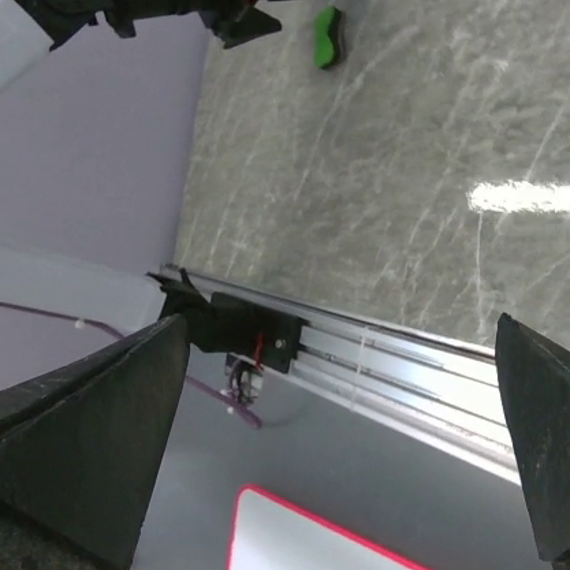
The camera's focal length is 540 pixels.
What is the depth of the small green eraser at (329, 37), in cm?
66.6
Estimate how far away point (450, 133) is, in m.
0.519
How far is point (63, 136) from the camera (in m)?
0.795
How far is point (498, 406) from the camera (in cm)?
45.1
